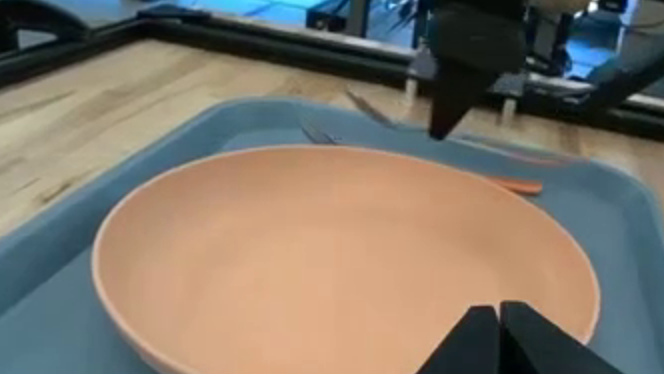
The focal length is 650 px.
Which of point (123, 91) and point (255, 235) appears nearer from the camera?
point (255, 235)

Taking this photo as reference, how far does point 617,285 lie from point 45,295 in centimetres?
32.0

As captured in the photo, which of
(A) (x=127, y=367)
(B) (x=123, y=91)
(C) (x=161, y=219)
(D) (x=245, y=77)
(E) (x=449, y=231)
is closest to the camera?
(A) (x=127, y=367)

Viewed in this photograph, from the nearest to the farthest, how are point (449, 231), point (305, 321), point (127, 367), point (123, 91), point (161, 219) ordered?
point (127, 367) → point (305, 321) → point (161, 219) → point (449, 231) → point (123, 91)

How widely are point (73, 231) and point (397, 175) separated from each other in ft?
0.632

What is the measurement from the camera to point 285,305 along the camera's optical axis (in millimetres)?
336

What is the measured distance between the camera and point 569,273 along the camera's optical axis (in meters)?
0.331

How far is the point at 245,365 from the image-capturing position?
0.957 feet

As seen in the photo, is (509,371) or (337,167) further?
(337,167)

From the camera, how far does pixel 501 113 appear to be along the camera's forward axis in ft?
2.173

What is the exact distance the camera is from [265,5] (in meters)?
3.593

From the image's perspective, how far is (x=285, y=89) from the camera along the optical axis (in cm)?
66.7

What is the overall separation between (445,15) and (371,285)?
150mm

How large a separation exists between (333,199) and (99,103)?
26.1cm

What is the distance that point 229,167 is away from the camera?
402mm

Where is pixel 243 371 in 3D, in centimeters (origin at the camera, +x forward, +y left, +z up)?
(28.9, 3.8, -8.0)

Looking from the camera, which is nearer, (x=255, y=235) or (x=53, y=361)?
(x=53, y=361)

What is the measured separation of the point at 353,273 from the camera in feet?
1.209

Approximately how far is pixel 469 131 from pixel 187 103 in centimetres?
25.7

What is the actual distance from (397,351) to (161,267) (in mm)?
125

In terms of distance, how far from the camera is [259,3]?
143.11 inches

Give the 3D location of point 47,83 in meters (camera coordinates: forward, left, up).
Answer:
(0.610, 0.243, 0.089)

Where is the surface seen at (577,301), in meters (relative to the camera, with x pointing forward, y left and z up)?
(0.306, -0.122, -0.057)
